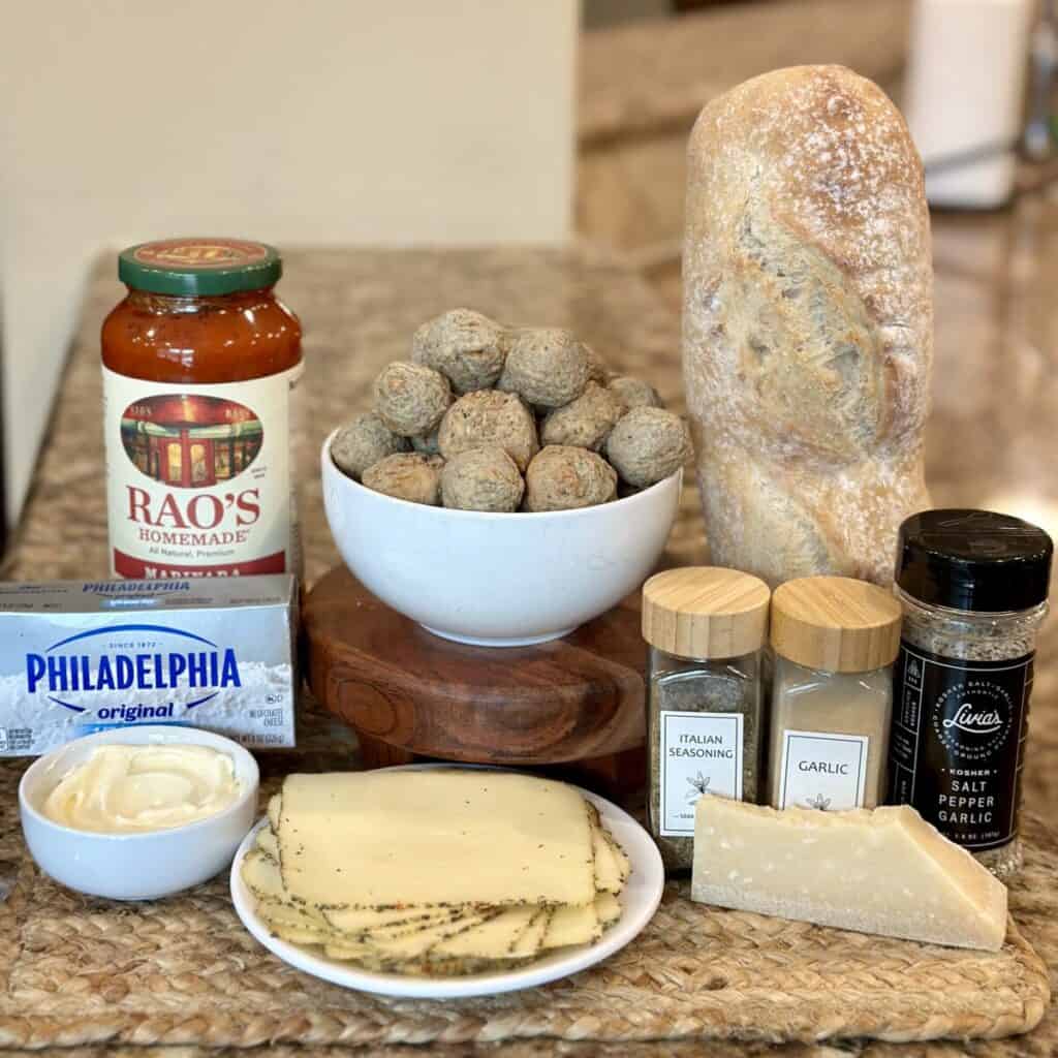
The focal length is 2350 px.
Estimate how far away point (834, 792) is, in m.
0.945
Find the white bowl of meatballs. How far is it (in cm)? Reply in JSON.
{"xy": [502, 484], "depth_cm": 96.2}
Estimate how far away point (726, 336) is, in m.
1.020
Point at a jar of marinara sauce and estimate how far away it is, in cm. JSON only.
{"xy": [201, 410], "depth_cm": 101.9}
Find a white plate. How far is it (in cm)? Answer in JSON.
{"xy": [495, 981], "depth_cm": 87.3}
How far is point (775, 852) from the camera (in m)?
0.939
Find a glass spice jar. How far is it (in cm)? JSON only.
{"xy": [702, 696], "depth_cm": 94.4}
